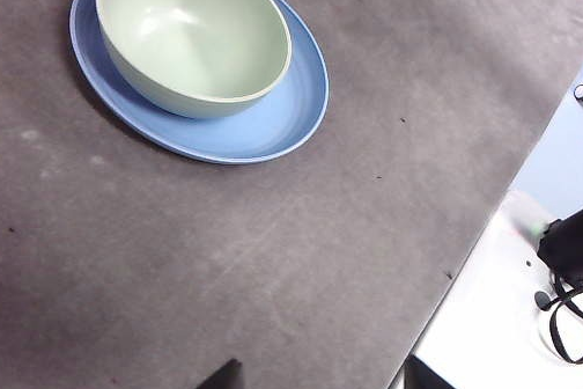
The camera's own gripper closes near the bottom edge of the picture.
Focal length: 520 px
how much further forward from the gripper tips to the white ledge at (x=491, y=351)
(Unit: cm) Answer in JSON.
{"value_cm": 28.3}
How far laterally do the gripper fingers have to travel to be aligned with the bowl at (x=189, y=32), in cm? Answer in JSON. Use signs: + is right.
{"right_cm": -11.4}
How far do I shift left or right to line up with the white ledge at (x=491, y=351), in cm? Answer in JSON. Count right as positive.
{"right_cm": 13.9}
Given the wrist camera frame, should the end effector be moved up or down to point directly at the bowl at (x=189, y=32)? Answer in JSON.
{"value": "up"}
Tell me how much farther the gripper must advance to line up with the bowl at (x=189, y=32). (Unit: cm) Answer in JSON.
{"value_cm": 36.7}
